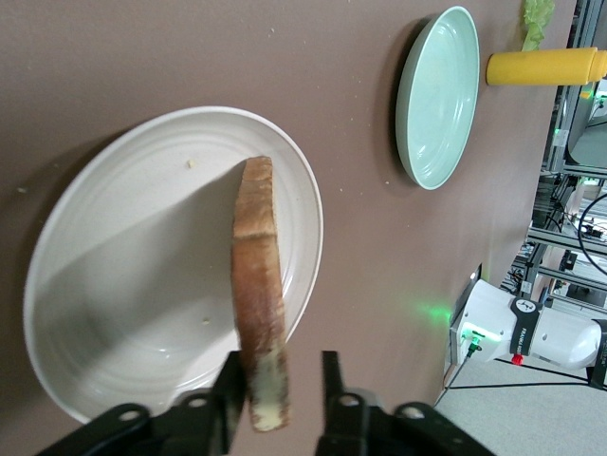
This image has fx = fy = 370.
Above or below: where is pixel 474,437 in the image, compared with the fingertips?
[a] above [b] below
b
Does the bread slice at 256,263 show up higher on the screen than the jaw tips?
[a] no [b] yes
b
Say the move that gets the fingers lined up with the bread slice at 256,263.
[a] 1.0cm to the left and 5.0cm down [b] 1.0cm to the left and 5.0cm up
b
